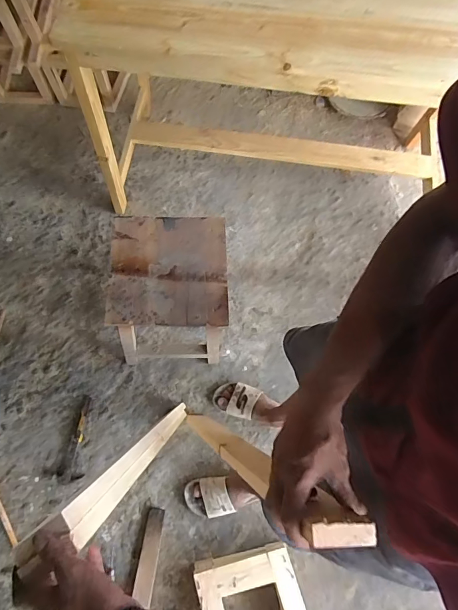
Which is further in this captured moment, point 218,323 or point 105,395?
point 105,395

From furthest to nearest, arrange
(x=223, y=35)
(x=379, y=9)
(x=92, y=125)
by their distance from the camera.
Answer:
(x=92, y=125), (x=379, y=9), (x=223, y=35)

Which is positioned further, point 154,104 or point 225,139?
point 154,104

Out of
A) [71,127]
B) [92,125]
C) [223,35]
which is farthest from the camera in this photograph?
[71,127]

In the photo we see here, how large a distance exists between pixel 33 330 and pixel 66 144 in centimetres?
80.5

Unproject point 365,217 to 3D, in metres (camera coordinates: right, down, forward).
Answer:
(0.514, -0.344, 1.565)

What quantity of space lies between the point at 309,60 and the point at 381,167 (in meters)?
0.764

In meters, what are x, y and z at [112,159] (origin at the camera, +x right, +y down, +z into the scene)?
(-0.382, -0.474, 1.183)

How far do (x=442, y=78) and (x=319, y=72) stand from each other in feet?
0.765

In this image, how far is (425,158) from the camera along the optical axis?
144.0cm

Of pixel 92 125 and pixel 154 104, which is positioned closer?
pixel 92 125

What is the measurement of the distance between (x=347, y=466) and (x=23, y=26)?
5.332 ft

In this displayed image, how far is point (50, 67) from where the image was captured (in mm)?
1388

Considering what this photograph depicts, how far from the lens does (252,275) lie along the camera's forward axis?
1437 millimetres

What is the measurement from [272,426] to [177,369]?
1.142 feet

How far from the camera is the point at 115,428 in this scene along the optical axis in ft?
4.007

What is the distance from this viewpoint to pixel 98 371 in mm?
1276

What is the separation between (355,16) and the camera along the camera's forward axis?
849 millimetres

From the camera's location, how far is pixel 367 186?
1.600 meters

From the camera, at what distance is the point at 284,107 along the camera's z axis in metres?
1.701

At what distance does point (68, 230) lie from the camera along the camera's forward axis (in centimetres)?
142.1

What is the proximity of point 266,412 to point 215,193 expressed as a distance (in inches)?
33.22

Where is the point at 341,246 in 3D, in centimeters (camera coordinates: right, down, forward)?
(40.9, -22.4, 151.5)
